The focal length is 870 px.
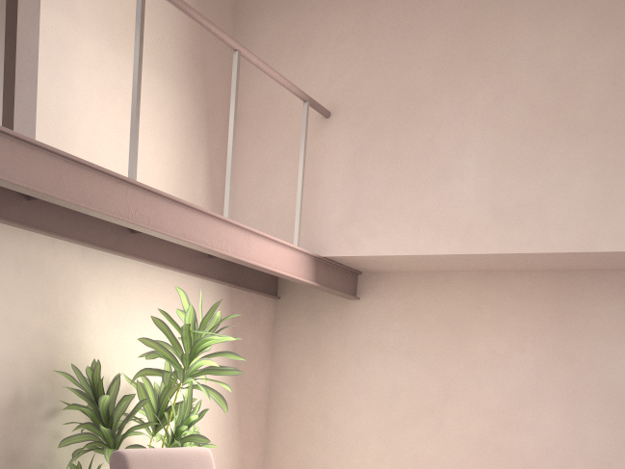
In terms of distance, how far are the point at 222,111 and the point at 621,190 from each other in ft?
9.28

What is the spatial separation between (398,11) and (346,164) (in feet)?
3.25

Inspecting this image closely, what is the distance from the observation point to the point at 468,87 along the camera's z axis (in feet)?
19.8

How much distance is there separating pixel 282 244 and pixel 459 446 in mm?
1969

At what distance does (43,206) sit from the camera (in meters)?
4.87

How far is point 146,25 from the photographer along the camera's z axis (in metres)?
5.98

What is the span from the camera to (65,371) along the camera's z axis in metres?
4.92

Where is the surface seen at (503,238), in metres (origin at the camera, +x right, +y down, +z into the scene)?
(1.19, 0.04, 5.73)

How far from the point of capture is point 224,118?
6.76 metres

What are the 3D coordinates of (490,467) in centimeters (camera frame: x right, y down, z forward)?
(129, 162, 611)

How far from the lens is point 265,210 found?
6.54 meters

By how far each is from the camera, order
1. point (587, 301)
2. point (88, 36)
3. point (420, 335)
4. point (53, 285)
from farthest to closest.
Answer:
point (420, 335) → point (587, 301) → point (88, 36) → point (53, 285)

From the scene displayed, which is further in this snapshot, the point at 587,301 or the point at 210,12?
the point at 210,12

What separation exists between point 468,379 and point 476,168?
58.0 inches

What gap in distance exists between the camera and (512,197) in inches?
227

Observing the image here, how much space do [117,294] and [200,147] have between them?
147cm

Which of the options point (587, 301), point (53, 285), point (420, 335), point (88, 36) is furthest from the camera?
point (420, 335)

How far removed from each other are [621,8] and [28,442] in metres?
4.21

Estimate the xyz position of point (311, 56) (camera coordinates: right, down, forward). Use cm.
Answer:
(-1, -116, 660)

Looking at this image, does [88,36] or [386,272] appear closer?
[88,36]

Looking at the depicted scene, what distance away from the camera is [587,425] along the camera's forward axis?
5890 millimetres

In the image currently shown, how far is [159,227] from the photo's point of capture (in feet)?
15.2
